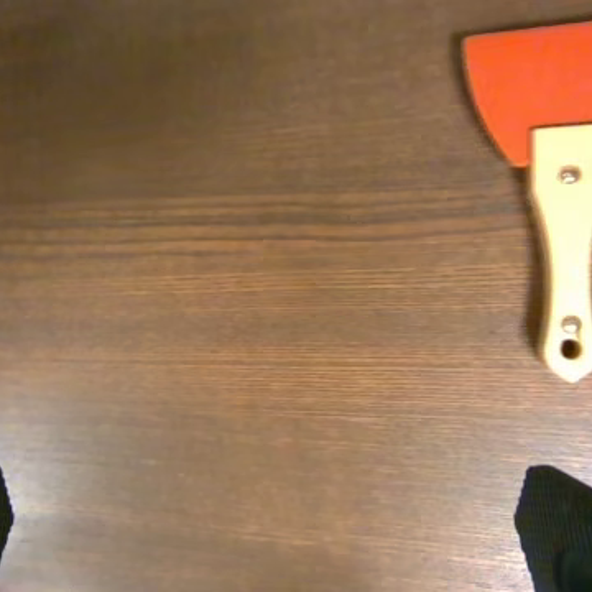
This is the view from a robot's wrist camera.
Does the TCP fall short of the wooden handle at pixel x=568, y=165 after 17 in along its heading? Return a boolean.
false
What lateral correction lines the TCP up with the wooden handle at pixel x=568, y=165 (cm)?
About 16 cm to the right, I think.
